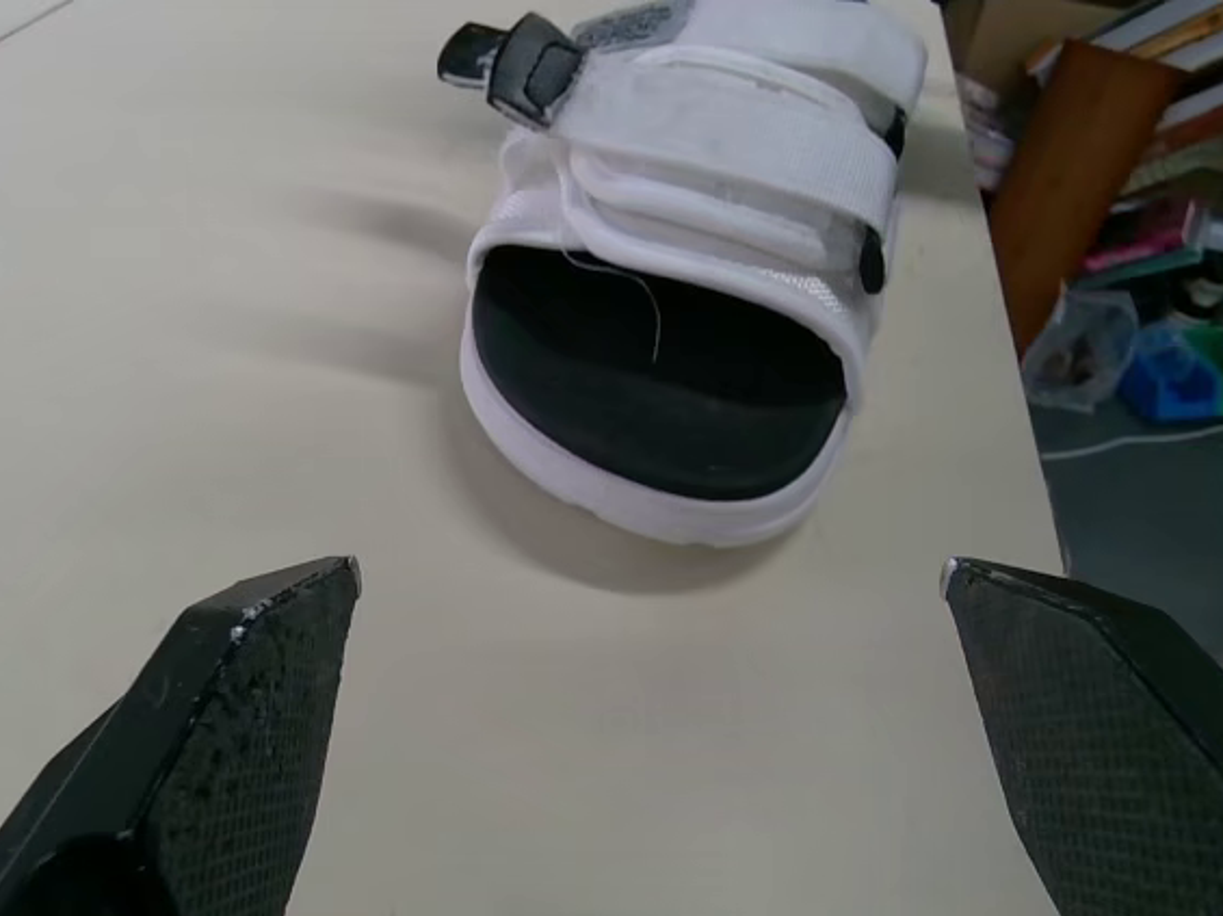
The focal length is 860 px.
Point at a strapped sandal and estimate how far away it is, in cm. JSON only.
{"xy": [687, 258], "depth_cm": 16.2}
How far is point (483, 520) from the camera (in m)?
0.180
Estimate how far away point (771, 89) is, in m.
0.167
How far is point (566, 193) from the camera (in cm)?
16.8
